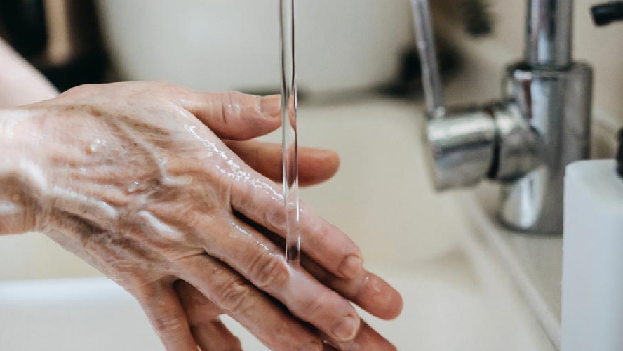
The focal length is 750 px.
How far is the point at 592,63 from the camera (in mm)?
459

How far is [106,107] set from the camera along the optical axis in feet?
1.12

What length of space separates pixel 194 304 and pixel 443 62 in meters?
0.54

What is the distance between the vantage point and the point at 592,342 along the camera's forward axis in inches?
10.2

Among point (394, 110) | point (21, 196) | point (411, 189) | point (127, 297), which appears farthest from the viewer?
point (394, 110)

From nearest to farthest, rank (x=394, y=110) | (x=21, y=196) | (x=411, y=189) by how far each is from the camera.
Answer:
(x=21, y=196) → (x=411, y=189) → (x=394, y=110)

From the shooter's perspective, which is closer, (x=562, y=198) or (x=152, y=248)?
(x=152, y=248)

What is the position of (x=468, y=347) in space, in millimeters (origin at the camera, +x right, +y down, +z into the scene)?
(80, 88, 385)

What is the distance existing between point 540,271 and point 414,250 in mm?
176

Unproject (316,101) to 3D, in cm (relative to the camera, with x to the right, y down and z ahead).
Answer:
(0, -8, 79)

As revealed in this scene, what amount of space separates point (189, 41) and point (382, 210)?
28 centimetres

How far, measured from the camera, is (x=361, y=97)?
0.81m

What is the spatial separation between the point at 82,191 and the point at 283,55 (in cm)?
12

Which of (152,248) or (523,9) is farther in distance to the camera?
(523,9)

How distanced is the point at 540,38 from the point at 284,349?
0.68 ft

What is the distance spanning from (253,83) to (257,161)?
359 mm

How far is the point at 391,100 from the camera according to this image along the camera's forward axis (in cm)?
80

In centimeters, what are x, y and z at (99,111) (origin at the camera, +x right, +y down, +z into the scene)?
(-10, -3, 34)

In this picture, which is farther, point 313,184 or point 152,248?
point 313,184

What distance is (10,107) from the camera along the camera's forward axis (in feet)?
1.16

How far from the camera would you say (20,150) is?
1.06 feet

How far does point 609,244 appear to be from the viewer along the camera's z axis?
0.77ft

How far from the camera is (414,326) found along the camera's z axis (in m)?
0.40
